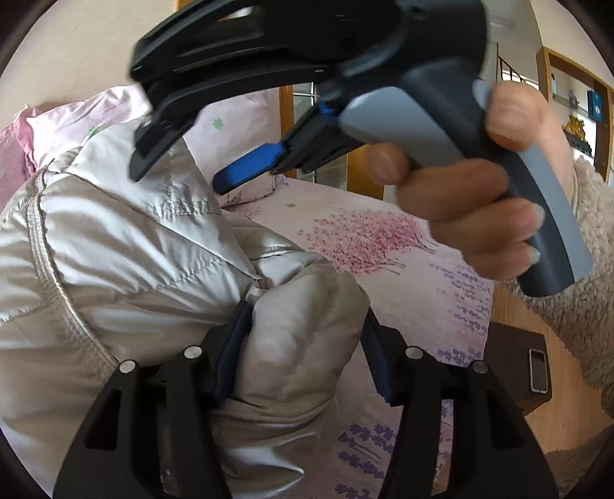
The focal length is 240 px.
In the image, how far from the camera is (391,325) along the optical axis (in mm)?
195

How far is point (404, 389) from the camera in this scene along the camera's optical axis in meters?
0.062

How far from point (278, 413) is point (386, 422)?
11.1 cm

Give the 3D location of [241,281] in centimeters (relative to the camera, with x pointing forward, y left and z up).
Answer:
(11.5, 3.1, -1.4)

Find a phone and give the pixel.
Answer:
[537, 370]

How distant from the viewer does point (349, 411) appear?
0.449 ft

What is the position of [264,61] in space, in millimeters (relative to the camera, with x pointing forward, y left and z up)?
(54, 12, 59)

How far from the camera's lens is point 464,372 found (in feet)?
0.201

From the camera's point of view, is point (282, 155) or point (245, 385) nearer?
point (245, 385)

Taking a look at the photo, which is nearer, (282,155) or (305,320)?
(305,320)

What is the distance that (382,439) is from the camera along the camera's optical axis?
0.120m

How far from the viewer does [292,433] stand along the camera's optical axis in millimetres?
73

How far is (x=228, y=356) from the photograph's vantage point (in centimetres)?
7.7

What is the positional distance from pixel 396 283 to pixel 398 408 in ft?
0.429

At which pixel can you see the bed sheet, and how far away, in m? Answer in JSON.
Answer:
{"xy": [384, 245], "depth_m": 0.279}

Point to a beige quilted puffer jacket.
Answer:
[115, 245]

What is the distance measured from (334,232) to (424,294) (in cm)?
13.0

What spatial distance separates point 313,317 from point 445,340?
0.168 meters

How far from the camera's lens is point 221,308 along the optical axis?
0.365ft

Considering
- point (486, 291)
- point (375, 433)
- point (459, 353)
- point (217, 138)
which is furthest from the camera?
point (217, 138)
